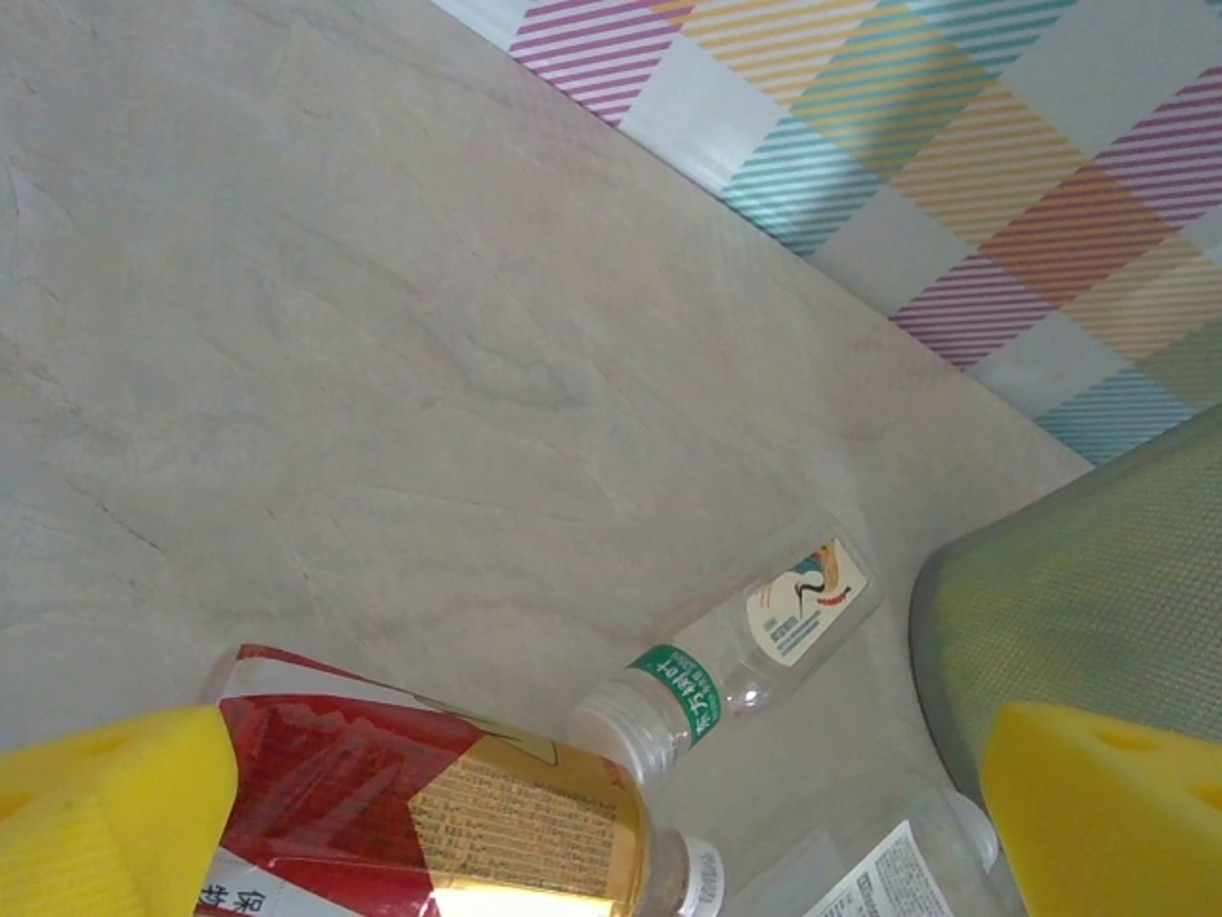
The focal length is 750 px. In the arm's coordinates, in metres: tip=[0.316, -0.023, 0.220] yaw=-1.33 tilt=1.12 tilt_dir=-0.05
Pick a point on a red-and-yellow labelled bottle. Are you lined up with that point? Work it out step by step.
Red-and-yellow labelled bottle: pixel (421, 803)
Going straight down, the gripper lands at: (334, 852)
Error right in the picture ≈ 0.021 m
Error up in the picture ≈ 0.012 m
Picture right, in the arm's axes = (cos(yaw), sin(yaw)) = (cos(-1.33), sin(-1.33)) = (0.238, -0.971)
Picture up, in the arm's axes = (-sin(yaw), cos(yaw)) = (0.971, 0.238)
Move = error right × picture right + error up × picture up = 0.021 × (0.238, -0.971) + 0.012 × (0.971, 0.238) = (0.017, -0.018) m
New position = tip + move = (0.316, -0.023) + (0.017, -0.018) = (0.333, -0.041) m
Length of the move = √(0.017² + (-0.018)²) = 0.025 m
Lined up (within 0.02 m)? 0.025 ≥ 0.02, so no
